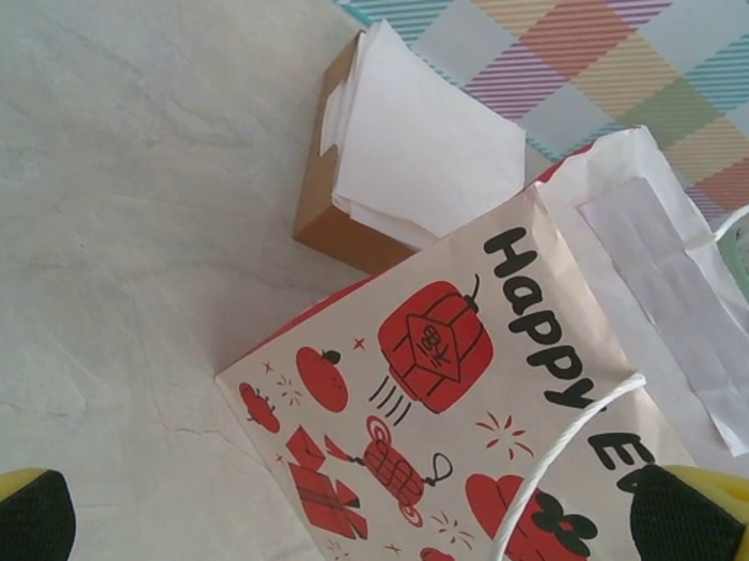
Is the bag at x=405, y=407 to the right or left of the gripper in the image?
right
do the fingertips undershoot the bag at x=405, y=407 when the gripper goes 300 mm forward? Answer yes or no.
No.
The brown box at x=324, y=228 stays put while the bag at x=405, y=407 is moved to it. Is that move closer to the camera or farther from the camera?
farther
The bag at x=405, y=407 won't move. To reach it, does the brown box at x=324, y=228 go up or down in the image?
down
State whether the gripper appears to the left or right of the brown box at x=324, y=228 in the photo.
right
